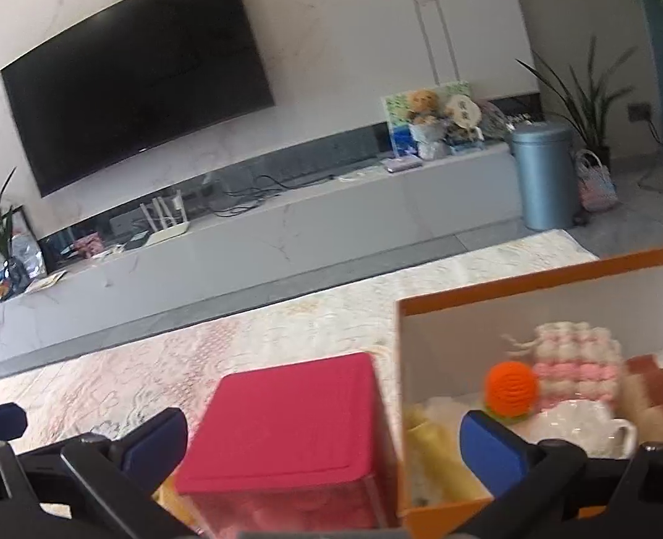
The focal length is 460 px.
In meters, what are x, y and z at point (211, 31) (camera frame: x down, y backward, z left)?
(-0.951, -1.626, 0.467)

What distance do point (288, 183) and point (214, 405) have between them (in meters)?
1.742

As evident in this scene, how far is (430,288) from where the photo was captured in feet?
1.995

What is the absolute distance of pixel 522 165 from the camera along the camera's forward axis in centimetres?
157.4

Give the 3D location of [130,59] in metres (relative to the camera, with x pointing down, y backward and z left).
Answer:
(-0.882, -1.653, 0.822)

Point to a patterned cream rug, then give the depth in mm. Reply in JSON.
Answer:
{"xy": [271, 345], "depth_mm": 585}

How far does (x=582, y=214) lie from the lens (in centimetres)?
159.8

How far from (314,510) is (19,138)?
221.6cm

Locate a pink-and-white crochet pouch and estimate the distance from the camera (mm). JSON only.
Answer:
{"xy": [577, 364], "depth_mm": 311}

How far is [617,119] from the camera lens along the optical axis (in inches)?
73.06

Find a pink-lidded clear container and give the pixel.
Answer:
(290, 426)

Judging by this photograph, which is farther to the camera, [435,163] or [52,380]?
[435,163]

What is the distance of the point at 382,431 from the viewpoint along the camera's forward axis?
10.32 inches

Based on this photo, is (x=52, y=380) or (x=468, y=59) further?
(x=468, y=59)

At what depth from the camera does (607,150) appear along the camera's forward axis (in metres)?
1.716

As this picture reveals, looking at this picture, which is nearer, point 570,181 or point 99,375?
point 99,375

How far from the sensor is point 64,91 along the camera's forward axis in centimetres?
168.0

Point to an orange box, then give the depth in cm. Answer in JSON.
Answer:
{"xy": [549, 275], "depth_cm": 34.1}

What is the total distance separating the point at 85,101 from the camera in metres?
1.706

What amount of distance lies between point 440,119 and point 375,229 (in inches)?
20.83

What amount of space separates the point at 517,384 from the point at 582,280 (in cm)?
11.1

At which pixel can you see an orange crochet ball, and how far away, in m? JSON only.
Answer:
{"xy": [512, 389], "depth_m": 0.297}
